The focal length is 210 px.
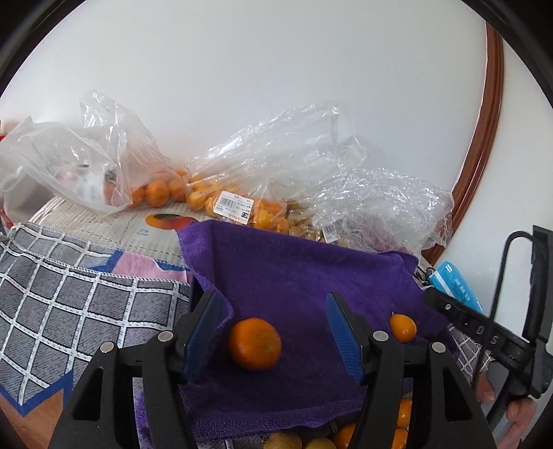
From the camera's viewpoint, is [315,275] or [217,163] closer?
[315,275]

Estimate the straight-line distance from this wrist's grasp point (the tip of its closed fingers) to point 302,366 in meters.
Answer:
0.08

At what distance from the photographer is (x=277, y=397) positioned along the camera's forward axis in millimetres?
128

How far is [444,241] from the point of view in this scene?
16.33 inches

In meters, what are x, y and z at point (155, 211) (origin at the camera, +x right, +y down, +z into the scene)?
(-0.168, -0.040, 0.270)

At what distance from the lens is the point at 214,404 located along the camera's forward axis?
0.299 ft

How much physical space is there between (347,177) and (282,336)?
0.27 metres

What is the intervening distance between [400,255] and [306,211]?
0.20 m

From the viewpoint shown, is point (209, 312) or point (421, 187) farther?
point (421, 187)

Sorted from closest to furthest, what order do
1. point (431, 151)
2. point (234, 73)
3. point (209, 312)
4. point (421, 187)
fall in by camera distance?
point (209, 312) < point (421, 187) < point (234, 73) < point (431, 151)

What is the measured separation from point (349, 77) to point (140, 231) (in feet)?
1.45

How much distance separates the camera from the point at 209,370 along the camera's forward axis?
4.63 inches

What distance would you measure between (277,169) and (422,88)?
16.90 inches

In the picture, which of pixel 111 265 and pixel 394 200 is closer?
pixel 111 265

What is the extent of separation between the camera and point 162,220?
25.9 centimetres

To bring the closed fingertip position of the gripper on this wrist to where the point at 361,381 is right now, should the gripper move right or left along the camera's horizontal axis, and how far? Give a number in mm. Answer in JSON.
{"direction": "right", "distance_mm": 33}

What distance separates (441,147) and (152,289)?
0.69 m

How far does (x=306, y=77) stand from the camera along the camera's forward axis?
0.30m

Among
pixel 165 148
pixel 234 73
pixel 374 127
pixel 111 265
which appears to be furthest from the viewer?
pixel 374 127

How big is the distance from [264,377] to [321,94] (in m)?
0.43

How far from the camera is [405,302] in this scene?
27.6 centimetres

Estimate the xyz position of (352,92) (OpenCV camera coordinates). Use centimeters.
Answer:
(15.5, -28.8, 32.0)

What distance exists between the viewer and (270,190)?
320mm

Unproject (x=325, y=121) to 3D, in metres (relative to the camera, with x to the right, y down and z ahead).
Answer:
(0.076, -0.171, 0.266)

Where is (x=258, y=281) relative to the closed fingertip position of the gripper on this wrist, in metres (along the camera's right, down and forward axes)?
(-0.015, 0.010, 0.097)

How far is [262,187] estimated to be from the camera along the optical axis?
1.024ft

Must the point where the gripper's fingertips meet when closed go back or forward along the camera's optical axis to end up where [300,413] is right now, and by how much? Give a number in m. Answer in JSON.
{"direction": "back", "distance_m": 0.034}
